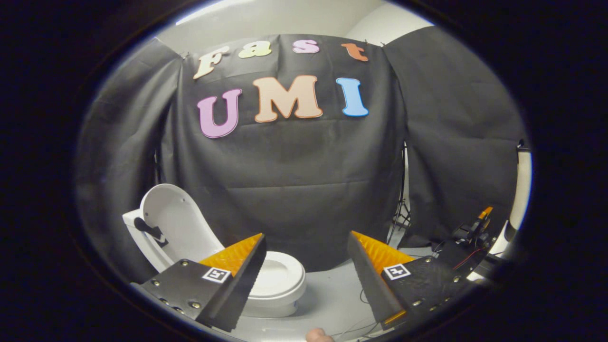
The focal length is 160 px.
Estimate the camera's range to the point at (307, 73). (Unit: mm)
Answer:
Approx. 723 millimeters
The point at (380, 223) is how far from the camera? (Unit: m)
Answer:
Approx. 0.95 meters
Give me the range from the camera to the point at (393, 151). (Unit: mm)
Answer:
Approx. 835 millimeters
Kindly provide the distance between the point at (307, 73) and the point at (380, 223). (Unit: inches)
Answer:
Approx. 47 inches
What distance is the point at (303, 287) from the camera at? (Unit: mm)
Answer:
Approx. 414 millimeters
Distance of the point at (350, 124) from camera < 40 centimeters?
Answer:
Nope
